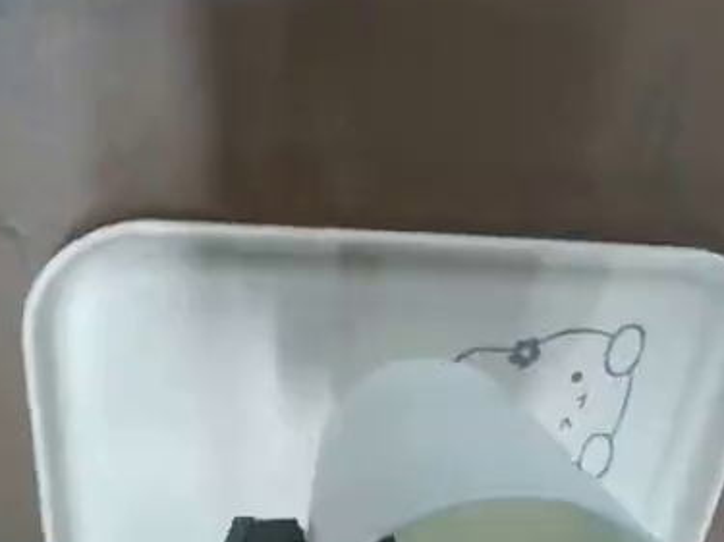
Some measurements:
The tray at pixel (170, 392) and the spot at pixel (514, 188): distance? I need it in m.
0.117 meters

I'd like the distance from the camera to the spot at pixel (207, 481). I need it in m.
0.234 meters

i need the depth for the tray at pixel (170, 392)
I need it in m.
0.221 meters

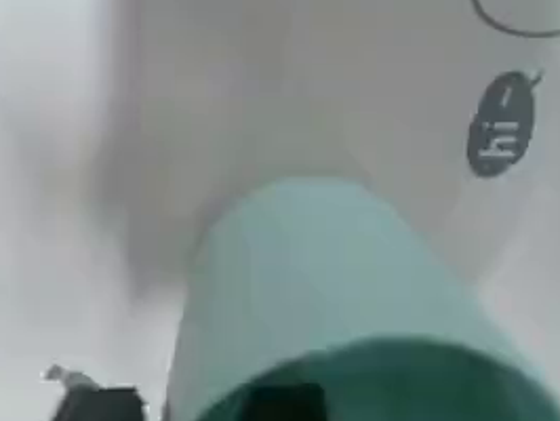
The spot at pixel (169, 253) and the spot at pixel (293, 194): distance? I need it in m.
0.037 meters

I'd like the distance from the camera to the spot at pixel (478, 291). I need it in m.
0.224 meters

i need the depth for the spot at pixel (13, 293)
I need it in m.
0.208 meters

